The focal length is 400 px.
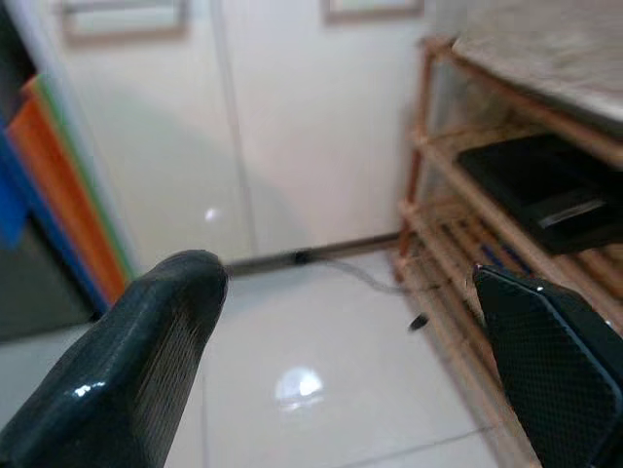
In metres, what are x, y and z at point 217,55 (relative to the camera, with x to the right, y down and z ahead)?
(-0.172, -0.316, 0.689)

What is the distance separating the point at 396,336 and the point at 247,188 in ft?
1.632

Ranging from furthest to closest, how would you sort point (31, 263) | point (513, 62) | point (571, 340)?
point (31, 263)
point (513, 62)
point (571, 340)

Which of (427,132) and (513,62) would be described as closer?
(513,62)

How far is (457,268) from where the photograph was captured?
31.31 inches

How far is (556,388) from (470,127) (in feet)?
2.779

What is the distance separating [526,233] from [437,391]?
1.484ft

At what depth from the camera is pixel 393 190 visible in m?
0.985

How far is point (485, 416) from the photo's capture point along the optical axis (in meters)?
0.822

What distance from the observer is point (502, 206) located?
1.995 feet

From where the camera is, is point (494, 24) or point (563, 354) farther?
point (494, 24)

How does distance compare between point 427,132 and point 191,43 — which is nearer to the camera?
point 191,43

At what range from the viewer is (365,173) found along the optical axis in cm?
93.2

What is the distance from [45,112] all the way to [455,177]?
0.722m

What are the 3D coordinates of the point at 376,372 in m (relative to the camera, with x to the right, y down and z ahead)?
(0.135, 0.307, 0.894)

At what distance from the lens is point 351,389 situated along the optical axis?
865mm

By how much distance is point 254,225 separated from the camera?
3.118 feet

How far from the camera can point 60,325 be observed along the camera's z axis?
94.9 centimetres

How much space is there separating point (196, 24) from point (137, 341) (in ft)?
2.339

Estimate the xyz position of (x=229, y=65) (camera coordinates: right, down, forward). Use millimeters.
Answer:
(-155, -304, 706)

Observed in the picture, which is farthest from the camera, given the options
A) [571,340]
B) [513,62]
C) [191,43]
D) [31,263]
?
[31,263]

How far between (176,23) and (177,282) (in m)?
0.698

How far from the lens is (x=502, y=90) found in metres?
0.546
